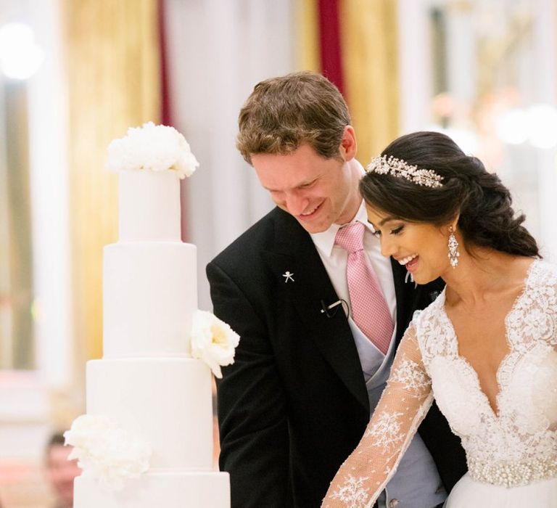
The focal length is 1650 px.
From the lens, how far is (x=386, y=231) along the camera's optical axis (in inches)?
170

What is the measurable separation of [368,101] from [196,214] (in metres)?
1.44

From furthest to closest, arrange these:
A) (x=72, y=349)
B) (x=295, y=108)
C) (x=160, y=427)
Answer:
(x=72, y=349) > (x=295, y=108) > (x=160, y=427)

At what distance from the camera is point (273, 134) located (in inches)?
175

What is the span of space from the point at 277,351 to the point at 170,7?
698 centimetres

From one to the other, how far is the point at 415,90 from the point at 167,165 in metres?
7.88

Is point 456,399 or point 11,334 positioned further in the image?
point 11,334

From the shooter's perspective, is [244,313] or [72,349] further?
[72,349]

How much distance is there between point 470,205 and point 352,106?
7.15 meters

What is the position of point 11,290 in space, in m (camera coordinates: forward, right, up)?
(10.98, -1.78, -0.24)

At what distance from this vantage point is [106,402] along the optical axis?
152 inches

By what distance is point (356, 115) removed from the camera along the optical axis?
11496 mm

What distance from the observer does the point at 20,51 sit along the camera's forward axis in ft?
36.7

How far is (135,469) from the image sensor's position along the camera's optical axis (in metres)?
3.69

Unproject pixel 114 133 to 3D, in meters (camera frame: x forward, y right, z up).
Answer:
(10.98, -1.09, 0.80)

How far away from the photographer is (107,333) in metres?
3.98

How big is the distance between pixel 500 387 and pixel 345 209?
792 millimetres

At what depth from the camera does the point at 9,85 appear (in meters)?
11.2

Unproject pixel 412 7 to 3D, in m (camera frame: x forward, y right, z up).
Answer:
(11.73, 0.95, 1.75)

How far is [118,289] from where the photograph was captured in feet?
12.9

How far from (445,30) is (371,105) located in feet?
2.83

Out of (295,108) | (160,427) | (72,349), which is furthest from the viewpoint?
(72,349)

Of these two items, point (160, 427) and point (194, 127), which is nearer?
point (160, 427)
